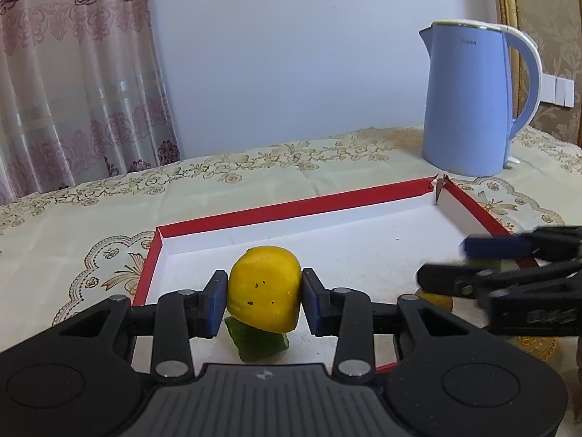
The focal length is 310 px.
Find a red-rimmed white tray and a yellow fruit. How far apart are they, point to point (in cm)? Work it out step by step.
Red-rimmed white tray: pixel (369, 240), depth ≈ 29.5 cm
Yellow fruit: pixel (265, 279), depth ≈ 13.7 cm
Difference in the image plane ≈ 10.4 cm
Depth difference = 29.5 - 13.7 = 15.8 cm
Straight-line distance = √(difference in the image plane² + depth difference²) = √(10.4² + 15.8²) = 18.9 cm
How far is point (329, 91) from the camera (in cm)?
103.2
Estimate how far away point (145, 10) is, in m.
1.017
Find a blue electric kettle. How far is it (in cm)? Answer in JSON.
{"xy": [470, 125], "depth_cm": 37.0}
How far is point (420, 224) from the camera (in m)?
0.301
